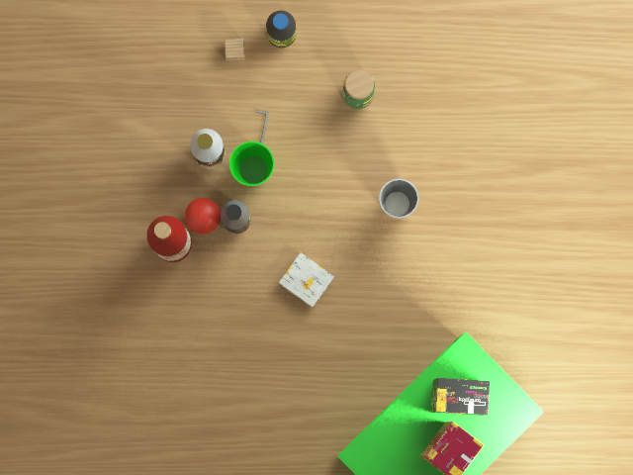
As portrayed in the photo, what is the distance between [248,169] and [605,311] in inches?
30.16

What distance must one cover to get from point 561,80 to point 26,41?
108.0 cm

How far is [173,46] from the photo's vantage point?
456.7 centimetres

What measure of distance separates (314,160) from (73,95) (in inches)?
19.71

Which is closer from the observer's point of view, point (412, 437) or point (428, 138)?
point (412, 437)

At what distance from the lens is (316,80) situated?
4560mm

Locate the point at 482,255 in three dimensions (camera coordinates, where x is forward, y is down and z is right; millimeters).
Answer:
(4530, 37, 331)

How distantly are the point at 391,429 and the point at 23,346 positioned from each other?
0.786 metres

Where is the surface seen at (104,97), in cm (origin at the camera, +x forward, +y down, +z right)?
(455.9, -28.1, -42.6)

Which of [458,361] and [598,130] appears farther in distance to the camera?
[598,130]

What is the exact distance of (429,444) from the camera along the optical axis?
4.199m

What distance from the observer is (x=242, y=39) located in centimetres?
453.1

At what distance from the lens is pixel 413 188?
4.435 meters

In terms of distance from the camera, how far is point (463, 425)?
4243mm

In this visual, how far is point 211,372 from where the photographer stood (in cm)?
451.1

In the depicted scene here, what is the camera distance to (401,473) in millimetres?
4235
